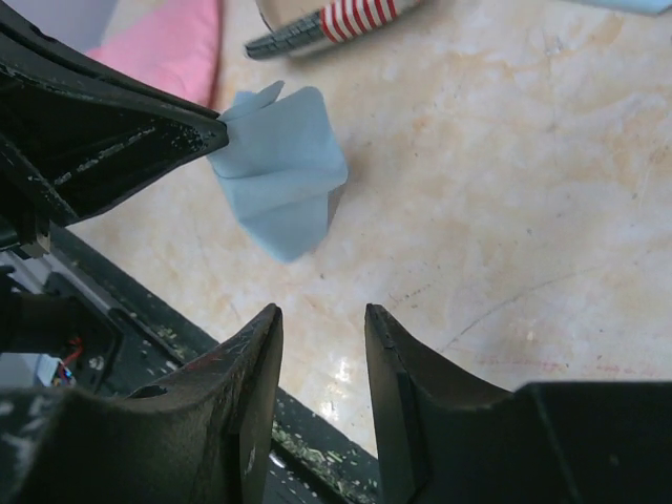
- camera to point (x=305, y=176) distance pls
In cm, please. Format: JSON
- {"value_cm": 23.4}
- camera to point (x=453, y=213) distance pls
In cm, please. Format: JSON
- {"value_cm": 25.2}
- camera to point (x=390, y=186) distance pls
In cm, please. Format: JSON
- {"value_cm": 28.2}
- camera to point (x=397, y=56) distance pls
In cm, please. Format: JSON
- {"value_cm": 30.3}
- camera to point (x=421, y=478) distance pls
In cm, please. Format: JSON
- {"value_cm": 6.5}
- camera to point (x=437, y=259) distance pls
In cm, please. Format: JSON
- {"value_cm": 25.2}
